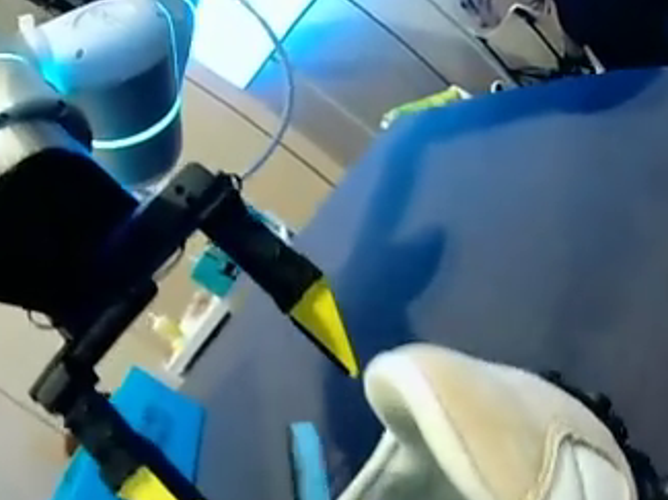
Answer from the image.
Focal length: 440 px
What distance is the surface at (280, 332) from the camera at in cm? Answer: I'd say 59.2 centimeters.
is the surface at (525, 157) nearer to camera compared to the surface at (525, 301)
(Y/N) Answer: N
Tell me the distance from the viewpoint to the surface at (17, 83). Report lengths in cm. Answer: Around 18.2 centimeters.
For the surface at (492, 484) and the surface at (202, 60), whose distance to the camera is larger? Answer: It's the surface at (202, 60).
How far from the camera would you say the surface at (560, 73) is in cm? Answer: I'd say 162.4 centimeters.
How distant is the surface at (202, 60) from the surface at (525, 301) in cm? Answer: I'd say 193.7 centimeters.
